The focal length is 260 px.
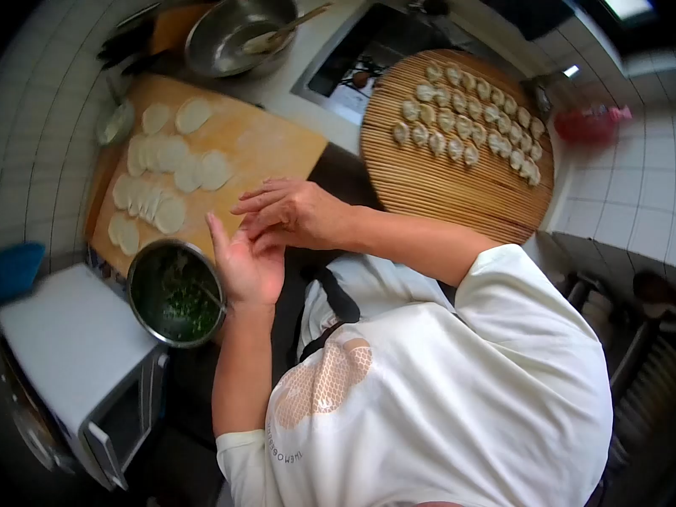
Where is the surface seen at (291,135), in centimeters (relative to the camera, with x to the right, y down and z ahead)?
(-8.4, -21.2, 42.7)

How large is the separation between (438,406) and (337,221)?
206mm

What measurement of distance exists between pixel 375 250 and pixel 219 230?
0.173m

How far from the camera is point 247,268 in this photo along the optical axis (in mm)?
262

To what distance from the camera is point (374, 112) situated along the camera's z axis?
1.586ft

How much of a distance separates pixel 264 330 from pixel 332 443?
0.500 ft

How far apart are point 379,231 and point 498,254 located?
148 mm

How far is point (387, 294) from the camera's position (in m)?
0.417

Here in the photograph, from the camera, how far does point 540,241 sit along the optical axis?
529mm

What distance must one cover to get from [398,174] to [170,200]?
0.478 meters

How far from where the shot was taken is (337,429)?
20.5cm

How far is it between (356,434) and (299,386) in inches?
3.71

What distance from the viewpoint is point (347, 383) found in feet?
0.790

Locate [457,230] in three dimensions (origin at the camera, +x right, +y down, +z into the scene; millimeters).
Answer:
(144, -28, 291)

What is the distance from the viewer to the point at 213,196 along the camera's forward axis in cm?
45.2

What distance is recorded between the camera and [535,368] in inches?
5.52

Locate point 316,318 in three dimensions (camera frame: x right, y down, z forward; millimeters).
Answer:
(-34, 101, 399)

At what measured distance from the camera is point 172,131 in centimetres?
42.3
